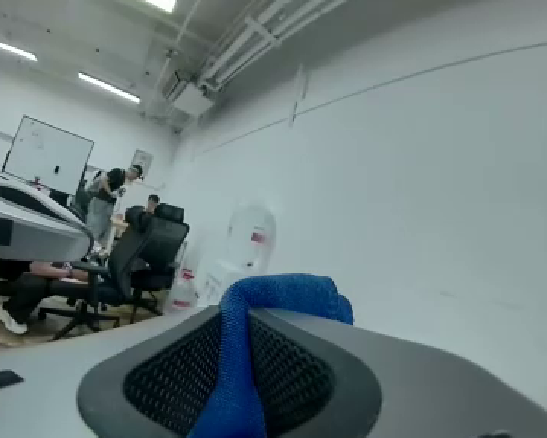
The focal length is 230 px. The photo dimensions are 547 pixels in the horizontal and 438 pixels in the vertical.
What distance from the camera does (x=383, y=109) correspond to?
1.211 metres

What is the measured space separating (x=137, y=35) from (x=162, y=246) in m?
3.384

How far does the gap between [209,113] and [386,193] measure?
3.896 metres

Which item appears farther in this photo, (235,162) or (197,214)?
(197,214)

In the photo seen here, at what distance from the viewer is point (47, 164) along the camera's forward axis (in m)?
2.471

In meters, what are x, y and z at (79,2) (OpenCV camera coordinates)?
(-2.823, -3.196, 1.812)

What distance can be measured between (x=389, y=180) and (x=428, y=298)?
0.576 meters

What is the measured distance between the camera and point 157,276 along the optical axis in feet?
6.537

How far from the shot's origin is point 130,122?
464.5cm

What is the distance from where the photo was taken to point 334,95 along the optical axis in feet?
5.108

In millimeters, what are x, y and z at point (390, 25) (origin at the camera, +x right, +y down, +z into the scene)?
(875, -1315, 1228)

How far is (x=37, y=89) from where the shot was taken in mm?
3028

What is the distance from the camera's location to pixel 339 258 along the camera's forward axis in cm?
125.6

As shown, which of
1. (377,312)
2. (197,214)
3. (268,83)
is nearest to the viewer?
(377,312)

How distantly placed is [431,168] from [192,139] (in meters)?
4.496

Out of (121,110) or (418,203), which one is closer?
(418,203)

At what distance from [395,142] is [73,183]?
407.1cm

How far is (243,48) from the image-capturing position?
2.018m

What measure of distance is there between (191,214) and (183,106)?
1962 millimetres

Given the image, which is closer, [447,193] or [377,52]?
[447,193]

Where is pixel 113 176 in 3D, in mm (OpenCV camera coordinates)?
(-2484, -623, 3044)

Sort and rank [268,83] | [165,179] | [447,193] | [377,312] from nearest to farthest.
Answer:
[447,193], [377,312], [268,83], [165,179]

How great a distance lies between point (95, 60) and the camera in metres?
3.162
